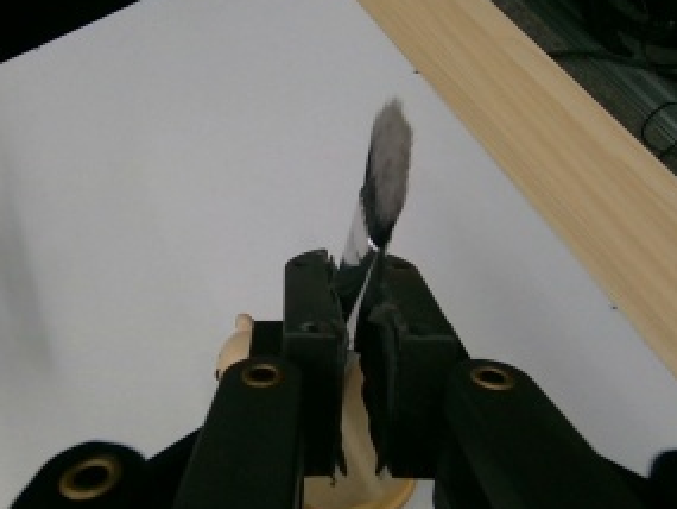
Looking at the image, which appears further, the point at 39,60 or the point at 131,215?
the point at 39,60

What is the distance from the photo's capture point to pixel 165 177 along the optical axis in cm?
35.0

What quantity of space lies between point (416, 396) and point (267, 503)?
0.03m

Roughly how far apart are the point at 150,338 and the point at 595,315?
0.818 ft

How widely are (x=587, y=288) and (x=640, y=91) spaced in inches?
53.26

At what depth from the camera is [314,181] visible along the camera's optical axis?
339 millimetres

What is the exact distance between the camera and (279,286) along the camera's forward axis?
30.8cm

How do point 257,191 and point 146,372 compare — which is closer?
point 146,372

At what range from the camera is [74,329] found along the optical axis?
304 millimetres

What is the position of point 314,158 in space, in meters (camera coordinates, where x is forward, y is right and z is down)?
(0.348, -0.017, -0.065)

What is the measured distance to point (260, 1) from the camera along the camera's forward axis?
1.377ft

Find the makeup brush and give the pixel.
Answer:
(386, 184)

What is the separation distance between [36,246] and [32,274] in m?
0.02

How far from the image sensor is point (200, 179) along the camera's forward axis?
0.35 m

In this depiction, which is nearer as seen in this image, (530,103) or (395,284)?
(395,284)

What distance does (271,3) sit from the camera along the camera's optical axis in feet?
1.37

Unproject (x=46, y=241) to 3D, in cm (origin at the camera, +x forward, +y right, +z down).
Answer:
(33.4, -19.8, -0.9)

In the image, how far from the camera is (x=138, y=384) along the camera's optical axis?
0.939 feet
